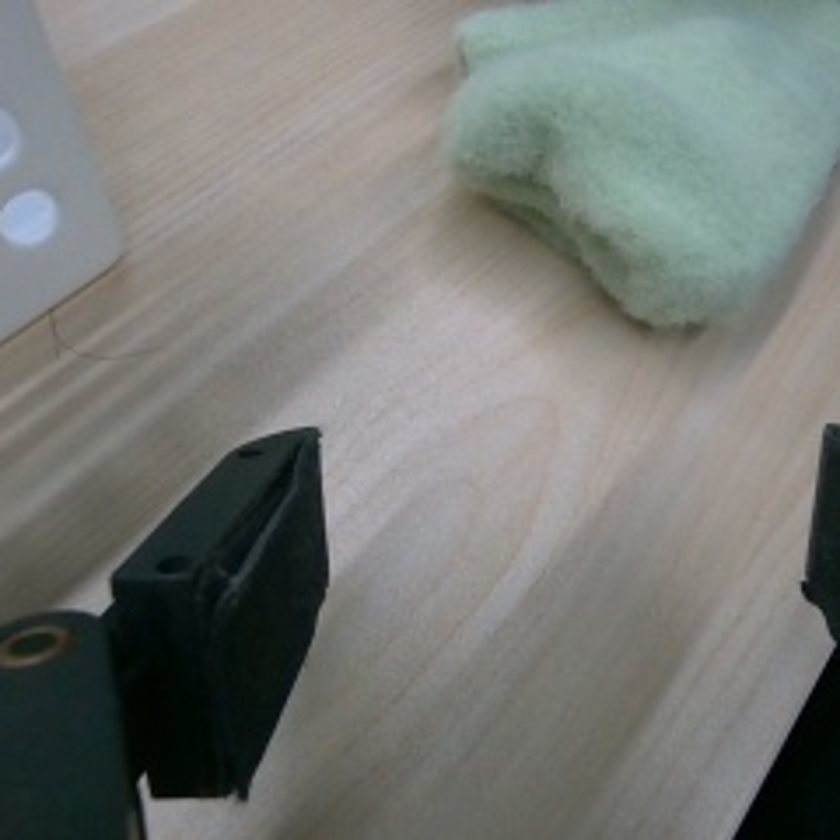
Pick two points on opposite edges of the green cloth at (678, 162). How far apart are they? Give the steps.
Actual span ≈ 7.5 cm
Opposite edges: (456, 162), (834, 162)
Span in the image = 834 − 456 = 378 px
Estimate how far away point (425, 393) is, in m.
0.135
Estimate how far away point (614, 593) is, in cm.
12.2
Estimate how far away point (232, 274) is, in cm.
14.2
